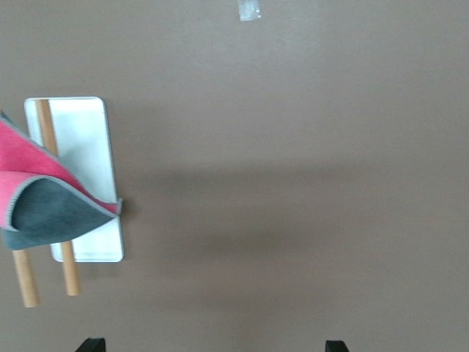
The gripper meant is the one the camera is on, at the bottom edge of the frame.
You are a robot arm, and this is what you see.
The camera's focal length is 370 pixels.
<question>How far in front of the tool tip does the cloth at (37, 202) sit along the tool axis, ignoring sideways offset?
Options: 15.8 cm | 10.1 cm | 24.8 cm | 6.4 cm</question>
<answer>24.8 cm</answer>
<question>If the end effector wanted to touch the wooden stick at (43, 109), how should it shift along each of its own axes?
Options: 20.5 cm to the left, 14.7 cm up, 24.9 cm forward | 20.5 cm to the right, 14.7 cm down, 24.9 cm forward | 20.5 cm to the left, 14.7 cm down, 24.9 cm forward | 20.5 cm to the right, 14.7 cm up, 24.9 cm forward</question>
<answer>20.5 cm to the left, 14.7 cm up, 24.9 cm forward</answer>
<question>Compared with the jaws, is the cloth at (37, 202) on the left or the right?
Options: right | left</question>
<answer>left</answer>
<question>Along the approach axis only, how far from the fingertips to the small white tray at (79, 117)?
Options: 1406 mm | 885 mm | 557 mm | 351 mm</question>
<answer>351 mm</answer>
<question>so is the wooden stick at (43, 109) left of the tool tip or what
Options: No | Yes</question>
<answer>Yes</answer>
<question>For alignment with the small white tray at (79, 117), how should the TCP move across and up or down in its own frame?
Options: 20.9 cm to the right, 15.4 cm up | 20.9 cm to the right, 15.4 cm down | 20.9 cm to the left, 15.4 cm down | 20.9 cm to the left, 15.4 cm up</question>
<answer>20.9 cm to the left, 15.4 cm up</answer>
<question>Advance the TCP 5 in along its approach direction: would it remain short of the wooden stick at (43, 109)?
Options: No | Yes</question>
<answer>Yes</answer>
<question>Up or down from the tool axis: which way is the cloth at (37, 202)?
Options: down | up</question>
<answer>up</answer>
